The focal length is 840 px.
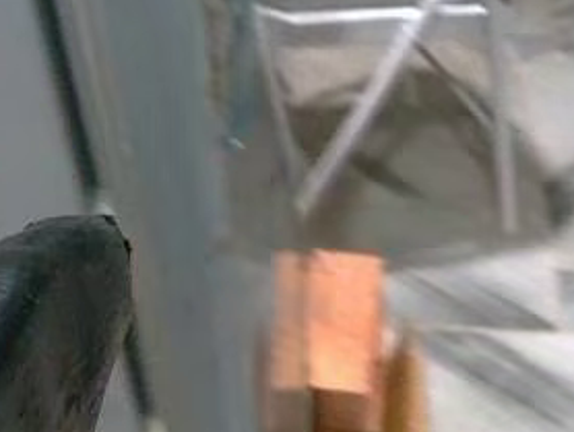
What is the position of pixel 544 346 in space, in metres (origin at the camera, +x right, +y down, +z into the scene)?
(0.329, 0.165, 1.055)

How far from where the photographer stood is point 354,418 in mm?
816

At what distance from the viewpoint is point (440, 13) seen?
989mm

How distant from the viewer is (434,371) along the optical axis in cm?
102.7

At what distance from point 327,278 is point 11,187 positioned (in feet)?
2.169

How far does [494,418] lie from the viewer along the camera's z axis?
973 millimetres

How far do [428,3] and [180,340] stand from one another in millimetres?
727

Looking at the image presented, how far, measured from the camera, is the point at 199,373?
1.036 ft

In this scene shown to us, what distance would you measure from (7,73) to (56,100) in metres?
0.014

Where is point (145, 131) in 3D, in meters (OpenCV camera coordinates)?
(-0.042, -0.026, 0.254)

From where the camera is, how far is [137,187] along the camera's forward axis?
25.8 cm

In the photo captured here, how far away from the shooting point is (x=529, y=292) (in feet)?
3.701

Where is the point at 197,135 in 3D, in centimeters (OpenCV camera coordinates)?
(-2.9, -2.7, 28.1)

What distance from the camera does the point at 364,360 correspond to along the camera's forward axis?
0.819m

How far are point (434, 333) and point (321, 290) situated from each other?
0.253m

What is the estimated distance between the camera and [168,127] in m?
0.265
